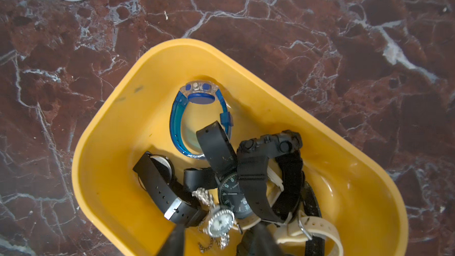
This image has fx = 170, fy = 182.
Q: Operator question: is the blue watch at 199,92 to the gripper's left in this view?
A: yes
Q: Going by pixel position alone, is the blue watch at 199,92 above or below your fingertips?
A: Above.
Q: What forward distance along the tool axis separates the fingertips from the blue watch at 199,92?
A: About 10.9 cm.
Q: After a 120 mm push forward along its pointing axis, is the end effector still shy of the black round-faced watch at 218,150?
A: no
